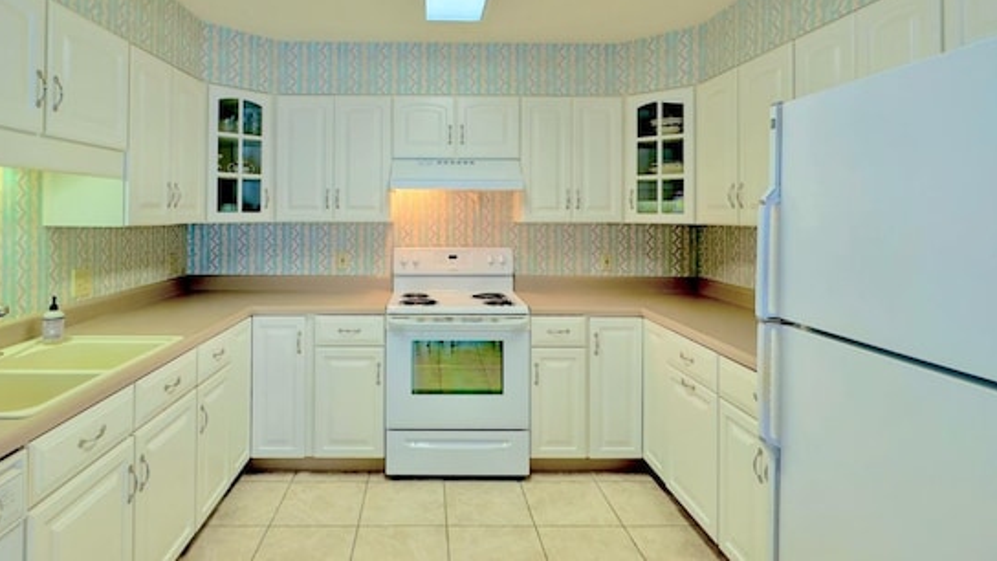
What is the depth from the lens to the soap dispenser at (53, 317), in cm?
205.0
